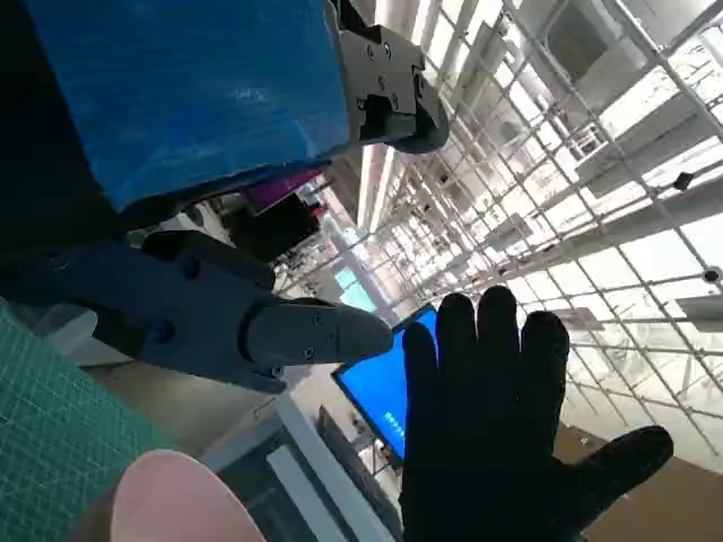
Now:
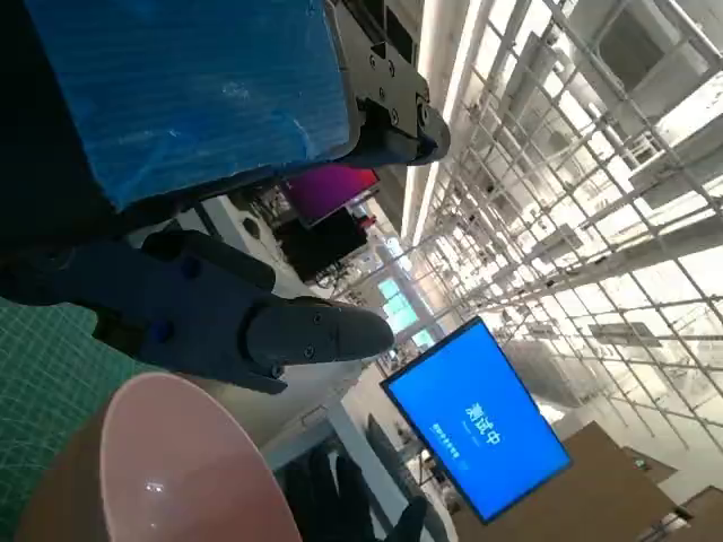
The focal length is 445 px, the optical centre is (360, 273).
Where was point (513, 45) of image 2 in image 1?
[465, 34]
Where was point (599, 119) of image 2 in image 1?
[547, 110]
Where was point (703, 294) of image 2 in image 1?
[641, 279]
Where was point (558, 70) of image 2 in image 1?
[509, 61]
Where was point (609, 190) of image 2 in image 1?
[557, 180]
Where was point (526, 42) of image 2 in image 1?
[478, 31]
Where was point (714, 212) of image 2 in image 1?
[652, 202]
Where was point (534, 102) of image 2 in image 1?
[486, 92]
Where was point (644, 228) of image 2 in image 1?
[589, 217]
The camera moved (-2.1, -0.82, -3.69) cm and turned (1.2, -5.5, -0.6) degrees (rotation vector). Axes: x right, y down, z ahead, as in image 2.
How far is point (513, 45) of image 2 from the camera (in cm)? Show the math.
Same point in image 1: (465, 34)
Lens distortion: small
Corrected for the turn = (465, 34) rotated by (-1.2, 5.5, 0.6) degrees = (512, 41)
Shift in y = 41 - 45 = -4 px, too small to triangulate
Depth ≈ 347.5 cm
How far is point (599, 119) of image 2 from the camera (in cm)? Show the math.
Same point in image 1: (547, 110)
Lens distortion: small
Corrected for the turn = (547, 110) rotated by (-1.2, 5.5, 0.6) degrees = (600, 115)
Shift in y = 115 - 119 = -4 px, too small to triangulate
Depth ≈ 312.2 cm
